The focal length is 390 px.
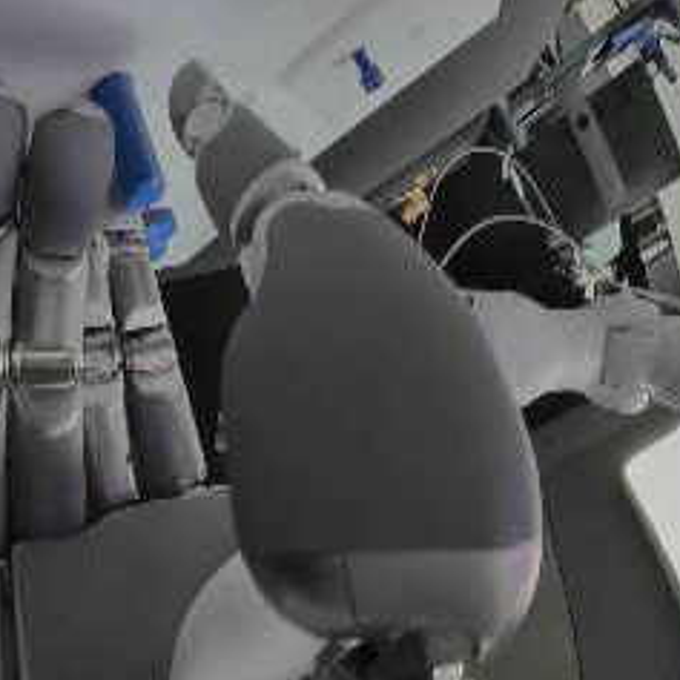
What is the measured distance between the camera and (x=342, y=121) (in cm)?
30.8

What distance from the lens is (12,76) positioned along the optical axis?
0.261ft

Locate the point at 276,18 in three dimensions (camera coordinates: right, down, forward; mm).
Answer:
(-21, -110, 143)

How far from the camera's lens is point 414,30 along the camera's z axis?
0.726 ft

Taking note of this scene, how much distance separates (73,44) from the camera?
88 mm

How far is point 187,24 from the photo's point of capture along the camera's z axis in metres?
0.115

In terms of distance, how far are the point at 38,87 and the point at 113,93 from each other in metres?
0.031

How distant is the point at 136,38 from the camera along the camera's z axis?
0.105m

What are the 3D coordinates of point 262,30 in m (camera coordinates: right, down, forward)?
(-0.027, -0.107, 0.144)

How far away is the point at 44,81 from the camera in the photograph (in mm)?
92

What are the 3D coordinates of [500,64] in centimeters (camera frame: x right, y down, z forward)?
(21.8, -25.7, 43.0)

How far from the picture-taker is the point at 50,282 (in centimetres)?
6.3

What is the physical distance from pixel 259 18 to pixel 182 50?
35mm

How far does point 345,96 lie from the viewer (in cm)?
25.6
